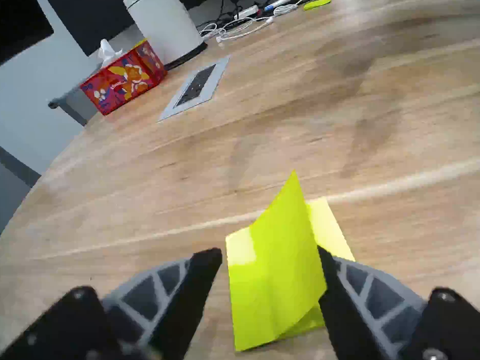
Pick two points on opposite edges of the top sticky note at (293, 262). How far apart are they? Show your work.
True size ≈ 8.6 cm
Edges: (232, 324), (335, 220)
Size in pixels = √((335 − 232)² + (324 − 220)²) = 146 px
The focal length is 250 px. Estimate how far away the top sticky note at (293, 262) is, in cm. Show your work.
Distance from the camera = focal length × true size ÷ size in pixels = 250 × 8.6 ÷ 146 = 14.7 cm
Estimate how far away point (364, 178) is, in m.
0.173
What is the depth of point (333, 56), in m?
0.339
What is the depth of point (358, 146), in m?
0.196
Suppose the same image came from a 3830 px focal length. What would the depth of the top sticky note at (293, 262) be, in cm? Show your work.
Distance from the camera = focal length × true size ÷ size in pixels = 3830 × 8.6 ÷ 146 = 225.6 cm
